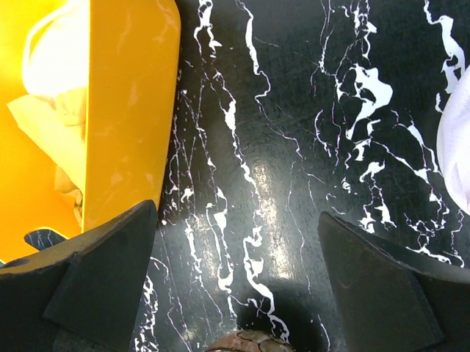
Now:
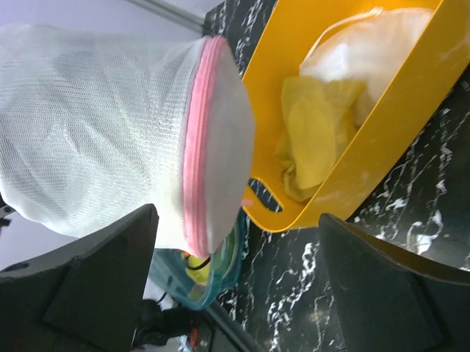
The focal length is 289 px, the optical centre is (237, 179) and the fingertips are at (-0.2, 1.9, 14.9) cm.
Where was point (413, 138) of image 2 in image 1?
[171, 127]
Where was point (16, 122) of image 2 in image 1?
out of view
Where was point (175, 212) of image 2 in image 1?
out of view
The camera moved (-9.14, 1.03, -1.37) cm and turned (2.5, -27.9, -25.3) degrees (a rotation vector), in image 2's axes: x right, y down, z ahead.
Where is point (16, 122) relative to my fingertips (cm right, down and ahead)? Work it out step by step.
Same point in image 1: out of view, so can't triangulate
Depth by eye ~ 16.0 cm
Right of the camera ~ -12.5 cm
Down from the camera ~ -3.2 cm
Offset = (right, down, depth) - fingertips = (-12.5, -3.2, 16.0) - (-0.2, 1.9, 14.9) = (-12.3, -5.1, 1.1) cm
Between the fingers? no
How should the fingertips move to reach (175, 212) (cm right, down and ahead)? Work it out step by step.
Same point in image 1: out of view, so can't triangulate
Depth by eye ~ 16.5 cm
Right of the camera = (x - centre x) * depth / focal length = (175 - 237) * 16.5 / 289 = -3.5 cm
Down from the camera = (y - centre y) * depth / focal length = (212 - 179) * 16.5 / 289 = 1.9 cm
Offset = (right, down, depth) - fingertips = (-3.5, 1.9, 16.5) - (-0.2, 1.9, 14.9) = (-3.3, 0.0, 1.6) cm
Between the fingers? maybe
